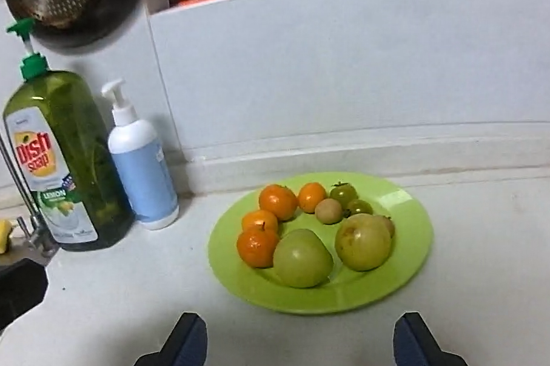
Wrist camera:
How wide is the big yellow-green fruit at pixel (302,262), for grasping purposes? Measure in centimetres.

5

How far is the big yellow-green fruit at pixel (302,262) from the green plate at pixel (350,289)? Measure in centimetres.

5

